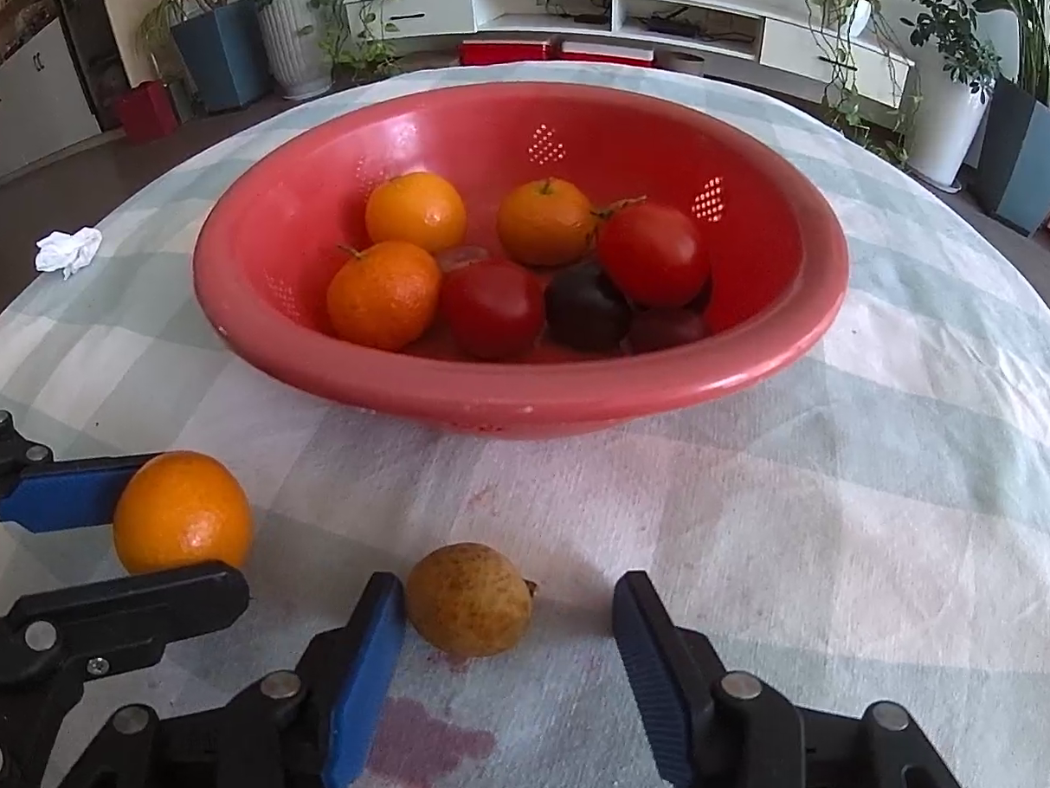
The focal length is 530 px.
Query: How much is the width of the small brown fruit at (x=467, y=597)? Measure in centimeters. Tell me briefly.
Result: roughly 2.7 cm
Query: Depth of the red tomato at (x=649, y=249) from the viewer? Measure in centimeters. Tell me briefly.
Result: Close to 13.9 cm.
Query: Q: distance between the red tomato at (x=649, y=249) and the white tissue at (x=86, y=242)? Measure in centimeters. Tell me briefly.
Result: Somewhere around 32.9 cm.
